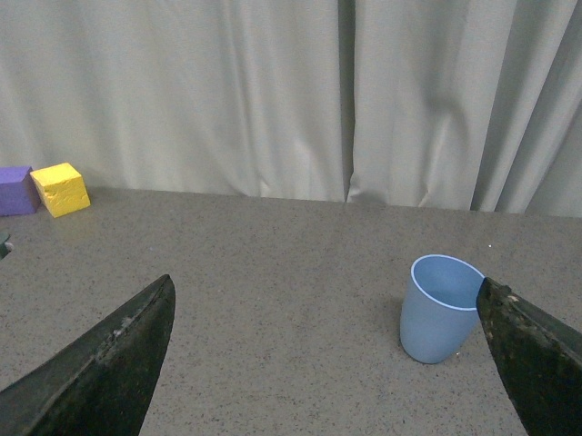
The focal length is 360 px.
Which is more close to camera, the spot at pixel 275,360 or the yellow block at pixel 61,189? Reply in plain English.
Out of the spot at pixel 275,360 and the yellow block at pixel 61,189, closest to the camera is the spot at pixel 275,360.
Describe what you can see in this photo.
A dark grey-brown surface holds a few items, including a light blue cup on the right and a yellow block and a purple block at the far left. A pale grey curtain hangs behind it. Two dark gripper fingers reach in from the lower left and lower right.
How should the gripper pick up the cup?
Grip it gently around its sides and keep it upright so it doesn't get squashed or tip over.
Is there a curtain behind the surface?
Yes, a pale grey curtain hangs along the back.
